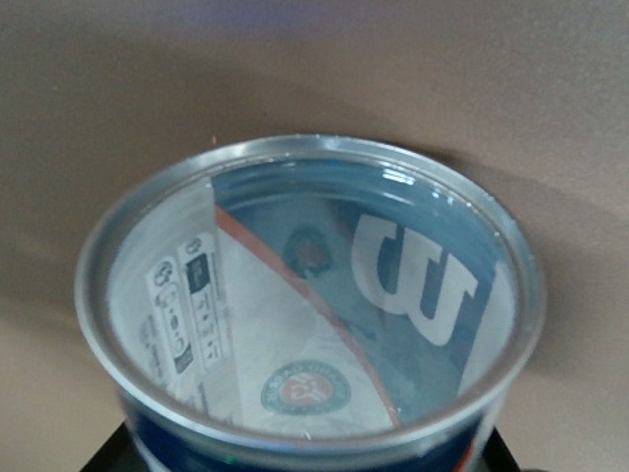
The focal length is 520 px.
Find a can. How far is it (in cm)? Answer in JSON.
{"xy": [313, 309], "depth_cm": 14.3}
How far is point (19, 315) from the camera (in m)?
0.168
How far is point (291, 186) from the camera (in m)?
0.121
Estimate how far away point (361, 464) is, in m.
0.090
